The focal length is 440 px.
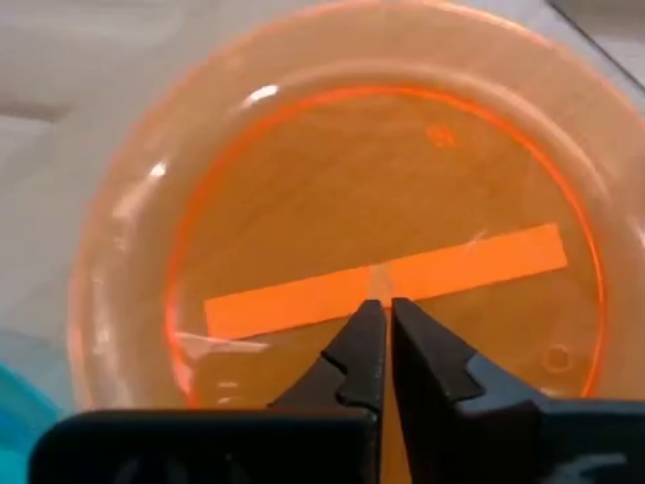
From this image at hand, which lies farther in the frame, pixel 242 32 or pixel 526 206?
pixel 242 32

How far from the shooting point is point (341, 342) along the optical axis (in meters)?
0.079

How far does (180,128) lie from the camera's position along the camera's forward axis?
0.153 metres

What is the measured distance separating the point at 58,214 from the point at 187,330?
97mm

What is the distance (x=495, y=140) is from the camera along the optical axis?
0.148 meters

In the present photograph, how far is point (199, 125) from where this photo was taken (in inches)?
5.97

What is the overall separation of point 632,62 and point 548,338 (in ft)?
0.411

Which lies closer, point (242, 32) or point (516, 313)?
point (516, 313)

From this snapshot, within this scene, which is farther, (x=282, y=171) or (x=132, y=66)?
(x=132, y=66)

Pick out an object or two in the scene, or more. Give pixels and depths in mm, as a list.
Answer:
- orange plate (386,256): 143 mm

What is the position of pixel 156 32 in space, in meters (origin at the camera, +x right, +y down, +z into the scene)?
(-0.076, -0.096, 0.202)

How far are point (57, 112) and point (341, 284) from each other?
0.156 metres

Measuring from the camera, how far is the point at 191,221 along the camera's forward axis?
0.145m

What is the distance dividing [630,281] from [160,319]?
0.495ft

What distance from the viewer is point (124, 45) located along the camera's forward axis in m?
0.203

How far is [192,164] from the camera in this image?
14.9 cm

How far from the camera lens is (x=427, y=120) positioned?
15.1cm

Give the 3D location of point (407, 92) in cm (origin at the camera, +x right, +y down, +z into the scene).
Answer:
(3.0, -5.3, 15.3)
